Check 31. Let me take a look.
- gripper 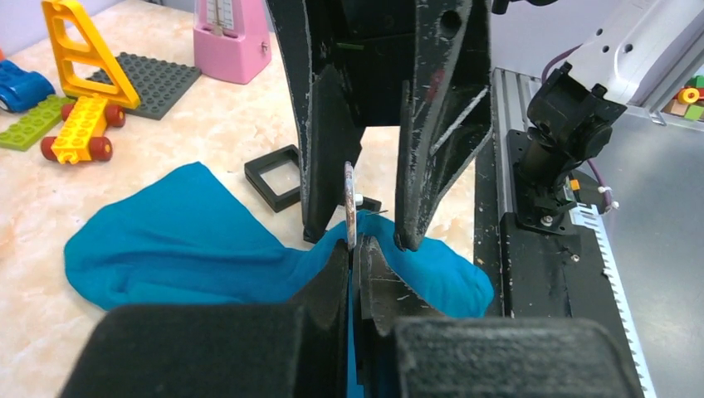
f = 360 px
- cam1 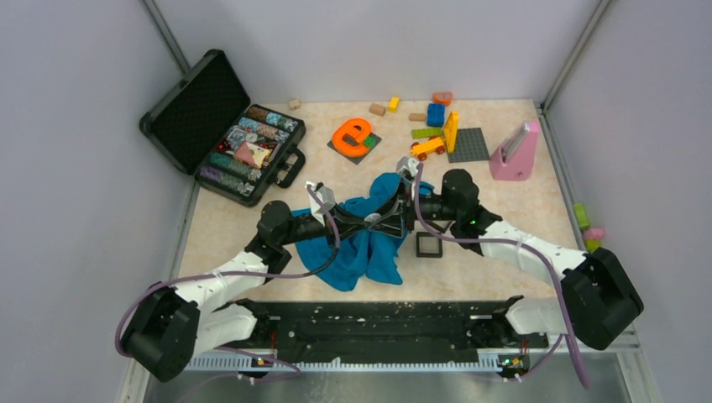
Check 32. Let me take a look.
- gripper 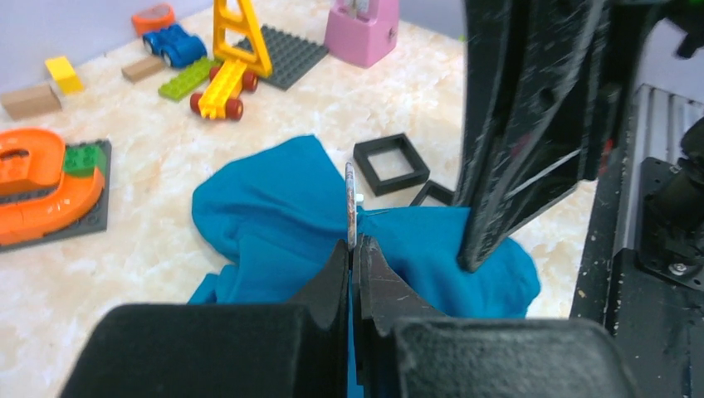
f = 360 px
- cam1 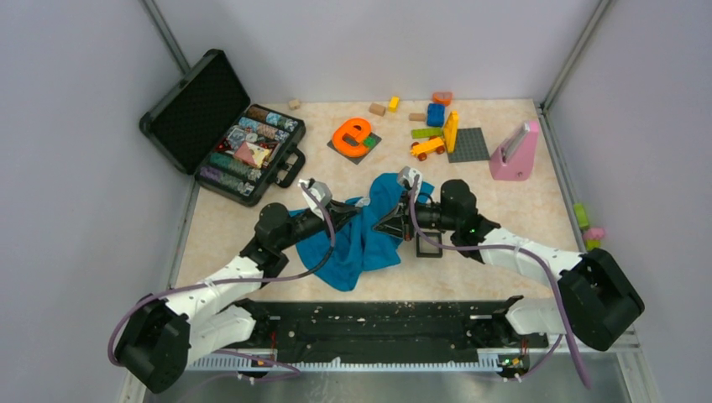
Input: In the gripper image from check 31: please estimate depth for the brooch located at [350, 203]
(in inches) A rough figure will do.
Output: 5 inches.
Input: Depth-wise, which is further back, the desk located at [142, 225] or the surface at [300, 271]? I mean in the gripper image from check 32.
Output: The desk located at [142, 225].
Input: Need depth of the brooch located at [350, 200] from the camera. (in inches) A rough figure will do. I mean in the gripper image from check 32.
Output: 5 inches.
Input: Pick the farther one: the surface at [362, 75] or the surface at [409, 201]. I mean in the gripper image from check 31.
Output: The surface at [362, 75].
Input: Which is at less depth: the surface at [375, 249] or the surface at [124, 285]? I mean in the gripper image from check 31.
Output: The surface at [375, 249].
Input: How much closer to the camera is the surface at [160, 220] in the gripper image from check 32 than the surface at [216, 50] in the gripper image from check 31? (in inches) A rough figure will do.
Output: 7 inches.
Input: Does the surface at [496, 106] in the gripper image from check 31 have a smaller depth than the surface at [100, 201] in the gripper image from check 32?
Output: No.
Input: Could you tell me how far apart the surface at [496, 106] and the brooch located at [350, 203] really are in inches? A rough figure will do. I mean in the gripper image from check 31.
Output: 23 inches.
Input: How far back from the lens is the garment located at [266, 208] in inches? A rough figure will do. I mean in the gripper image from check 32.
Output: 14 inches.
